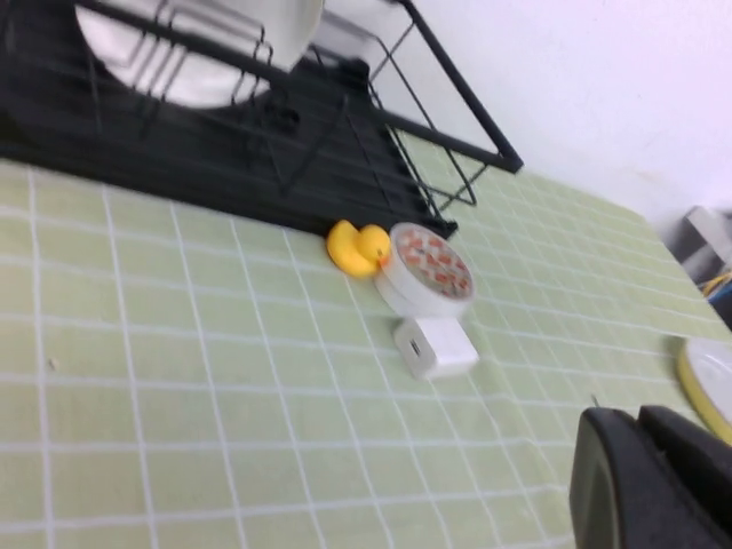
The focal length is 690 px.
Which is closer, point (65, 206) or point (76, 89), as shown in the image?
point (65, 206)

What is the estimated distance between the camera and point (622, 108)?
40.09 inches

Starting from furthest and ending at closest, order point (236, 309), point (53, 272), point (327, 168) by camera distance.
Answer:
point (327, 168), point (236, 309), point (53, 272)

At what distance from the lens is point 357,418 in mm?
479

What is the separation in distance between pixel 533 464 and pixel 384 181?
313 mm

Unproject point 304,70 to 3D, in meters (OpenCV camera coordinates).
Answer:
(-0.063, -0.238, 0.770)

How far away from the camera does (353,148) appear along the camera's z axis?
728 mm

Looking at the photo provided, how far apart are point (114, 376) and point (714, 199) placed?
119.5cm

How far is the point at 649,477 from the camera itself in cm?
8.7

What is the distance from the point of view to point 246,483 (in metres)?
0.392

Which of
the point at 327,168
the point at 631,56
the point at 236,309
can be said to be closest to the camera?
the point at 236,309

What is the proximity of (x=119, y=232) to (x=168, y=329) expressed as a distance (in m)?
0.084

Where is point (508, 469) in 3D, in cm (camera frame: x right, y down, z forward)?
(11.3, 14.3, 53.5)

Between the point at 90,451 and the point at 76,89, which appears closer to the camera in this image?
the point at 90,451

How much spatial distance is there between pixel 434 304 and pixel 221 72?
0.262 metres

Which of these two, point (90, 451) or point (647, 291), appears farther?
point (647, 291)

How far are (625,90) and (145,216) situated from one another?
761mm

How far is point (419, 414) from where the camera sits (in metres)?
0.519

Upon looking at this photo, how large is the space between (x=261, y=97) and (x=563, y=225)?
19.77 inches

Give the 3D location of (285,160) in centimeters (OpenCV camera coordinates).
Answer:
(-6.9, -11.1, 62.2)

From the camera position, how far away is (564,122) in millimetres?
1002

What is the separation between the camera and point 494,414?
1.890ft

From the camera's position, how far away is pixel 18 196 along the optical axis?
44.3 cm
